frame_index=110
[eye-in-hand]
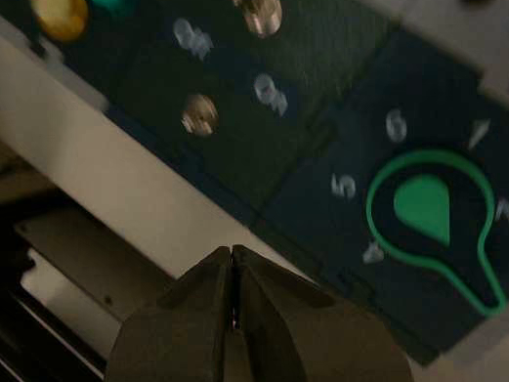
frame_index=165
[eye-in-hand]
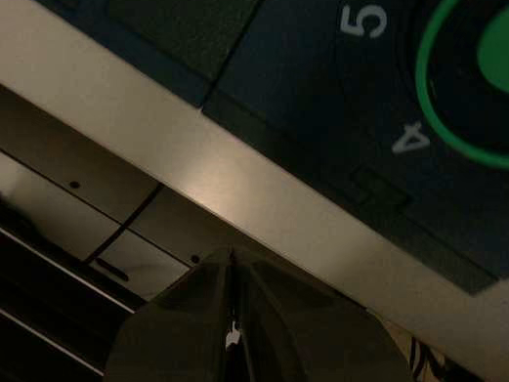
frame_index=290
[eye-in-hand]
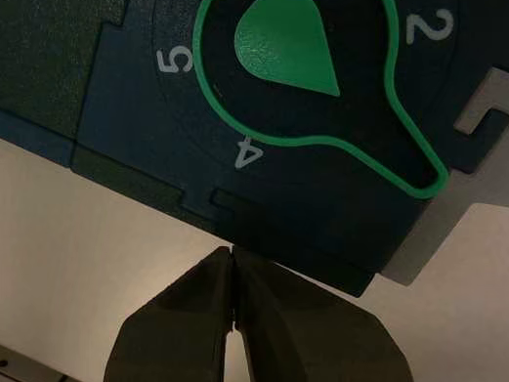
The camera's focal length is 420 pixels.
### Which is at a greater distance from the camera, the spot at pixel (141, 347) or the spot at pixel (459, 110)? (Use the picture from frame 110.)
the spot at pixel (459, 110)

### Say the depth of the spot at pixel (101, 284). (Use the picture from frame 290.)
approx. 26.0 cm

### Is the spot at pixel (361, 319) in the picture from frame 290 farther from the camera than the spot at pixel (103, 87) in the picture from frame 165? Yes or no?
no

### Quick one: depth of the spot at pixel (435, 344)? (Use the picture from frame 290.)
approx. 24.3 cm

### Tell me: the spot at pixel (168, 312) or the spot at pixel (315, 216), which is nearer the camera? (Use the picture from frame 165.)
the spot at pixel (168, 312)

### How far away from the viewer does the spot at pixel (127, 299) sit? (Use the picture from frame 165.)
approx. 31.9 cm

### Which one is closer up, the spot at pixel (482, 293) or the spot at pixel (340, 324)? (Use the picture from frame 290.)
the spot at pixel (340, 324)

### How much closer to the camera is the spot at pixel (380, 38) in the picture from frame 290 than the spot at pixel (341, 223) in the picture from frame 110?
10.7 cm

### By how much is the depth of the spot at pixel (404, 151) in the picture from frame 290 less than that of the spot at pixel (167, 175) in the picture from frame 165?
14.3 cm

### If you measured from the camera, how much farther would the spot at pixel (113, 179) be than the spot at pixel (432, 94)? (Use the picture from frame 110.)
approx. 14.6 cm

